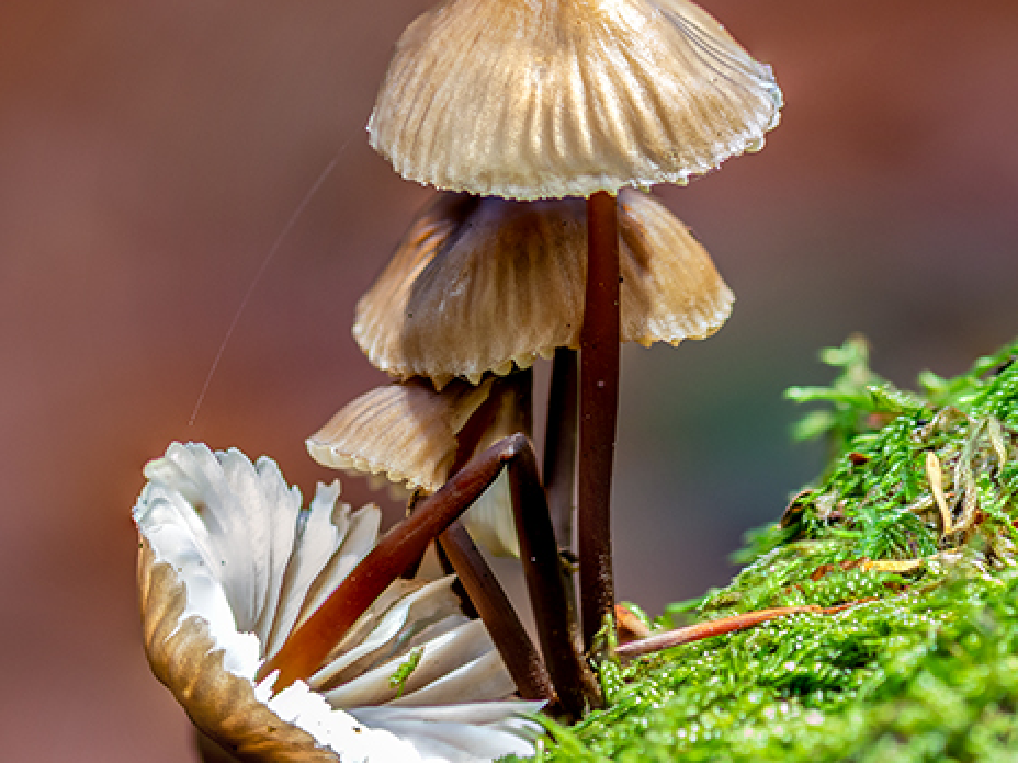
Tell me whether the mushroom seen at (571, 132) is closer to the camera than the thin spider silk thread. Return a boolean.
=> true
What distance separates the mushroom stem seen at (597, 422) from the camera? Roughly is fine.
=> 10 centimeters
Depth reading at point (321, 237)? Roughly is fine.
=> 11 centimeters
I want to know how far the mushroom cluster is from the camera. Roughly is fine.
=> 10 centimeters
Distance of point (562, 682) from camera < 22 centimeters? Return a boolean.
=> true
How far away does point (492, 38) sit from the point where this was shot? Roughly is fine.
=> 9 centimeters
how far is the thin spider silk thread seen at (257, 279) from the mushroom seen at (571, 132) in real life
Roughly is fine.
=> 4 centimeters
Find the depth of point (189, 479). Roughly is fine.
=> 10 centimeters
